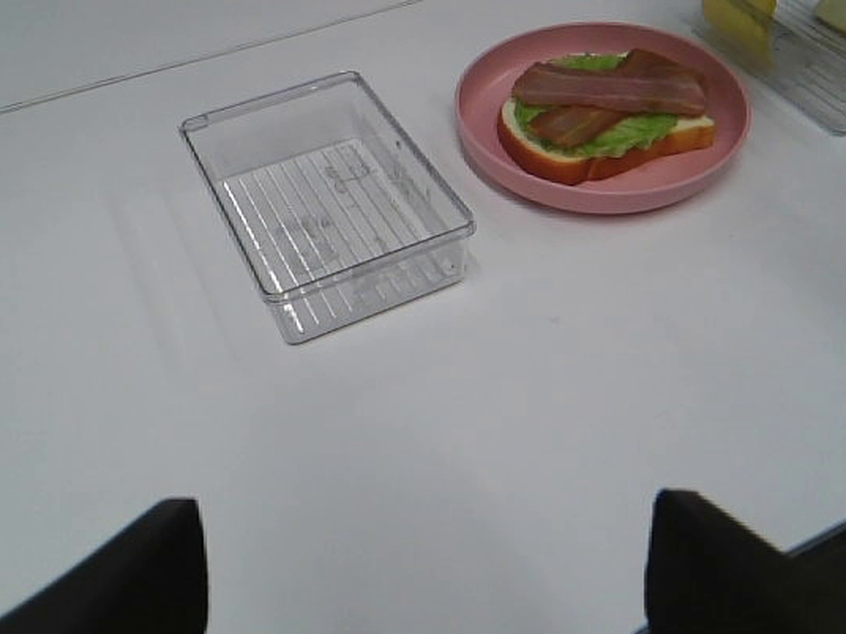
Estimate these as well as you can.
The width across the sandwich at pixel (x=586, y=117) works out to 15.0 centimeters.
